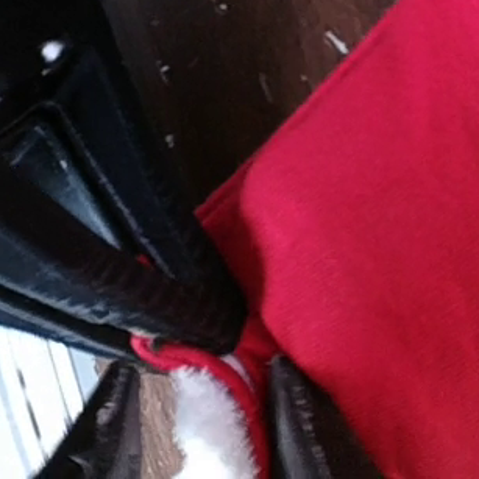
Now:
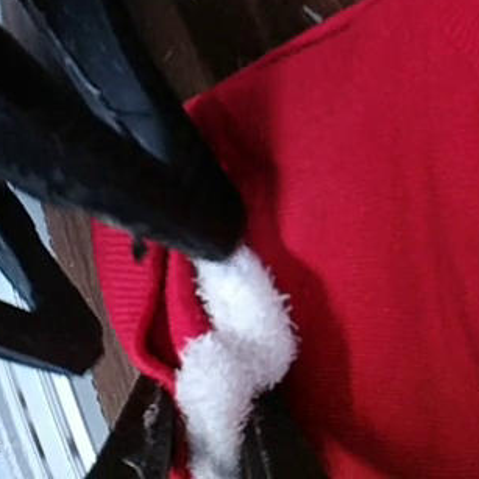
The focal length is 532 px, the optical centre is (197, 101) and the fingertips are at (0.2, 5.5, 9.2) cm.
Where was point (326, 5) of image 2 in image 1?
[350, 34]
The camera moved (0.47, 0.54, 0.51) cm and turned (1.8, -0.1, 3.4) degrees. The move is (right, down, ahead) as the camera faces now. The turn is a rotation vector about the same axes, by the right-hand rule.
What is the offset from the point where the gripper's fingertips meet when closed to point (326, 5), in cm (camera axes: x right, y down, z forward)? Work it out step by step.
In image 1: (350, 34)
Lens distortion: small
With the camera's turn undone = (350, 34) rotated by (-1.8, 0.1, -3.4) degrees = (347, 42)
Disparity in y = 42 - 5 = 37 px
Pixels from centre = 42 - 101 = -59 px
Depth = (focal length · move down - pixels from centre · move ahead) / disparity = (532 · 0.54 - (-59) · 0.51) / 37 = (287.28 - (-30.09)) / 37 = 317.37 / 37 = 8.6 cm
Right of the camera = (x - centre x) · depth / focal length = (326 - 197) · 8.6 / 532 = 2.1 cm
Down from the camera = (y - centre y) · depth / focal length = (5 - 101) · 8.6 / 532 = -1.6 cm
Offset = (right, down, depth) - fingertips = (2.1, -1.6, 8.6) - (0.2, 5.5, 9.2) = (1.9, -7.1, -0.6) cm
Between the fingers? no
